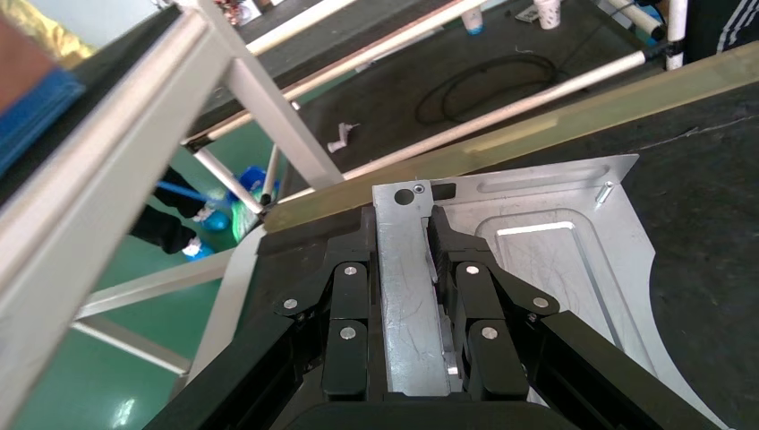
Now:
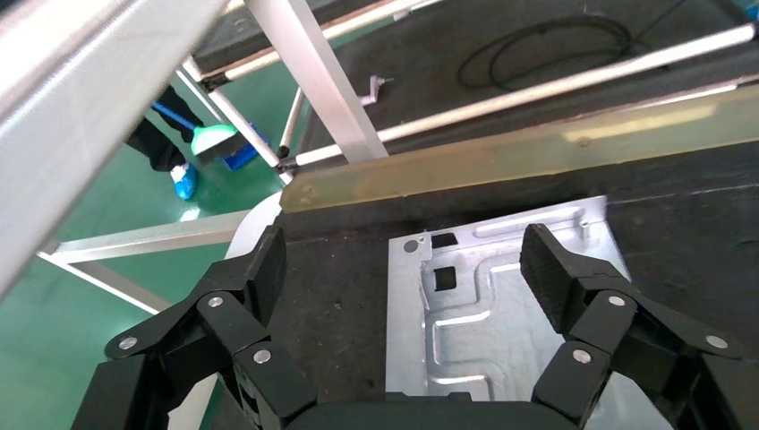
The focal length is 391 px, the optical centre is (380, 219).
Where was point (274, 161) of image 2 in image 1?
[258, 209]
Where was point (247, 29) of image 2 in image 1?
[224, 95]
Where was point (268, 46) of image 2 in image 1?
[243, 108]
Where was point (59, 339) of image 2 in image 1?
[58, 408]
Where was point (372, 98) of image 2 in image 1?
[342, 143]
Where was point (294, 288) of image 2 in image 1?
[278, 286]
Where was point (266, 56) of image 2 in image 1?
[242, 117]
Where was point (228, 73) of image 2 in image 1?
[210, 135]
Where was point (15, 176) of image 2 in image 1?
[103, 202]
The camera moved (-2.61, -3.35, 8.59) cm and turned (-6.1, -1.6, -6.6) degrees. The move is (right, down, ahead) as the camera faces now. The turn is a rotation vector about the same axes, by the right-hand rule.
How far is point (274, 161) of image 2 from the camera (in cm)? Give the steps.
Match in image 1: (258, 209)
Lens distortion: small
Without the rotation = (258, 209) rotated by (6.1, 1.6, 6.6) degrees = (273, 154)
Shift in y = 154 - 161 = -7 px, too small to triangulate
Depth ≈ 100.9 cm
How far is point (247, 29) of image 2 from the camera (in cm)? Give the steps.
Match in image 1: (224, 95)
Lens distortion: small
Without the rotation = (224, 95) rotated by (6.1, 1.6, 6.6) degrees = (248, 32)
Shift in y = 32 - 29 = 3 px, too small to triangulate
Depth ≈ 77.6 cm
